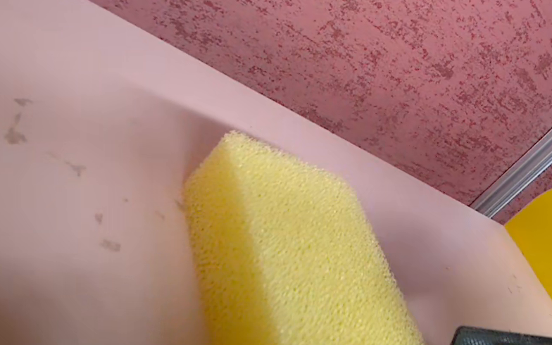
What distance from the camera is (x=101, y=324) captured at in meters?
0.136

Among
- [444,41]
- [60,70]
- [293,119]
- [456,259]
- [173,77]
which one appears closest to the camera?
[60,70]

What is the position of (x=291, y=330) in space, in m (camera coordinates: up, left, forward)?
(-0.038, -0.006, 0.134)

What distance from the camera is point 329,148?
0.987ft

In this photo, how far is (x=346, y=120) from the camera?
0.592m

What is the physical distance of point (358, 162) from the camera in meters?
0.319

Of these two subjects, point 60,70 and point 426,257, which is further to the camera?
point 426,257

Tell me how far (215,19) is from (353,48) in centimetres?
15.1

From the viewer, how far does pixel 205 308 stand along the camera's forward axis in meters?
0.156

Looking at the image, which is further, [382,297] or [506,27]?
[506,27]

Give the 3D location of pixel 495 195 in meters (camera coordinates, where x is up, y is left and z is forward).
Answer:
(-0.043, -0.412, 0.840)

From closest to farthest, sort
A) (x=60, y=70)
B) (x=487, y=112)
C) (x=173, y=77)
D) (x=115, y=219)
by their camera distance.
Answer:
1. (x=115, y=219)
2. (x=60, y=70)
3. (x=173, y=77)
4. (x=487, y=112)

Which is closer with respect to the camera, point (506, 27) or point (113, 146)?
point (113, 146)

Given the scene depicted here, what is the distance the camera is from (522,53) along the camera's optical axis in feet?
1.952

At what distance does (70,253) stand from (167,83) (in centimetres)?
9.9

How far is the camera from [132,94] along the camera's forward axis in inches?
8.05

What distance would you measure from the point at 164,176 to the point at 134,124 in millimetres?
23

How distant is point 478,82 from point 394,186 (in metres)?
0.358

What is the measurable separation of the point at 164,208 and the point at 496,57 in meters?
0.550

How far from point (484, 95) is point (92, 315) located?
0.623 metres

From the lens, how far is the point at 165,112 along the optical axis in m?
0.211

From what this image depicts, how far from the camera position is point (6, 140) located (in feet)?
0.505

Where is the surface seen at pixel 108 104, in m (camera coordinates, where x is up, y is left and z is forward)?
(0.024, 0.058, 0.191)
